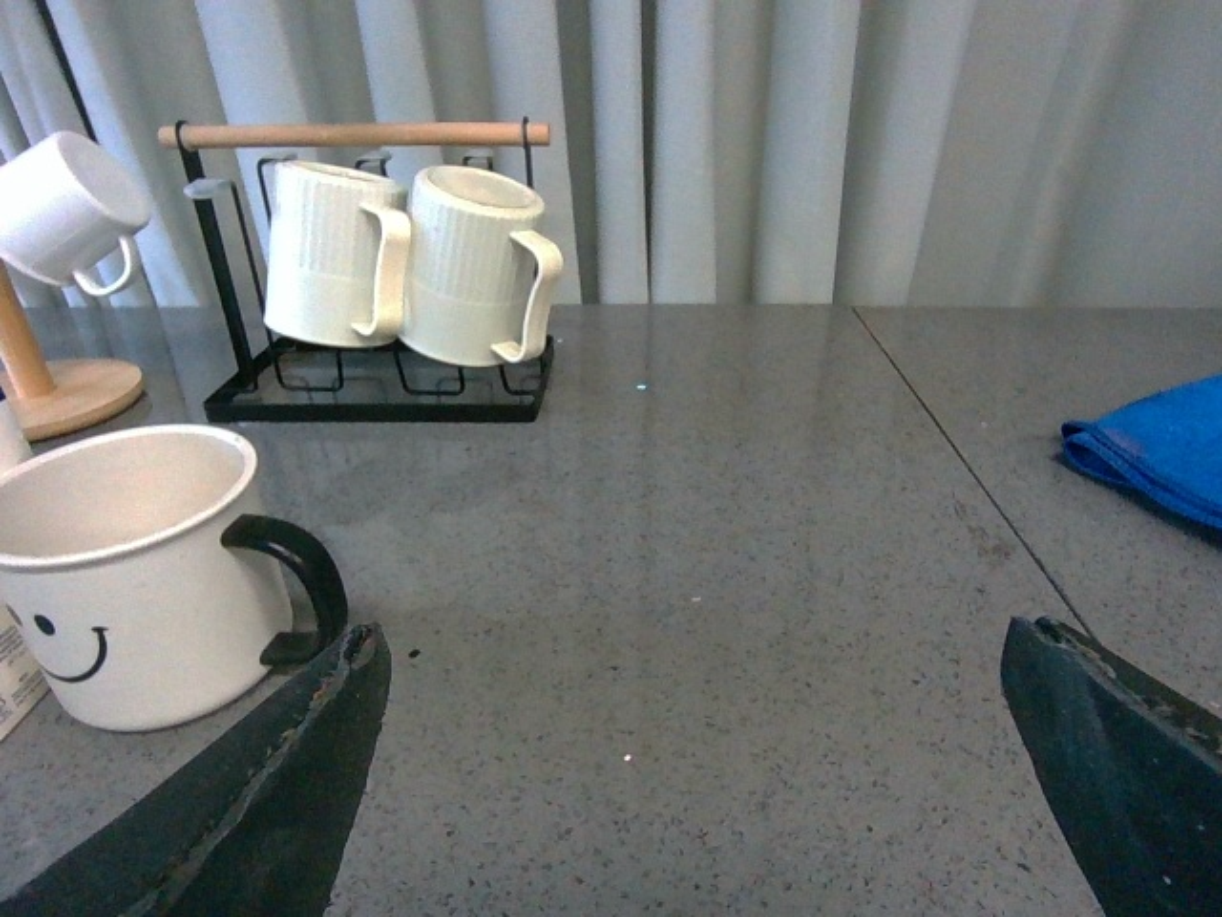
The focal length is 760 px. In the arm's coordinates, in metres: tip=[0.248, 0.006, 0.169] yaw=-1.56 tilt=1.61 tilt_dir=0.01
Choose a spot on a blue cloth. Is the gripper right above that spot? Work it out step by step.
Blue cloth: at (1156, 447)
Where the gripper would land: below the picture
Gap right in the picture: about 0.277 m
Gap up in the picture: about 0.285 m
Picture right, in the arm's axes = (cos(yaw), sin(yaw)) = (cos(-1.56), sin(-1.56)) = (0.011, -1.000)
Picture up, in the arm's axes = (-sin(yaw), cos(yaw)) = (1.000, 0.011)
Move = gap right * picture right + gap up * picture up = 0.277 * (0.011, -1.000) + 0.285 * (1.000, 0.011) = (0.288, -0.274) m
New position = tip + move = (0.248, 0.006) + (0.288, -0.274) = (0.536, -0.268) m
Distance to move = sqrt(0.288^2 + (-0.274)^2) = 0.398 m
Lined up (within 0.02 m)? 0.398 >= 0.02, so no
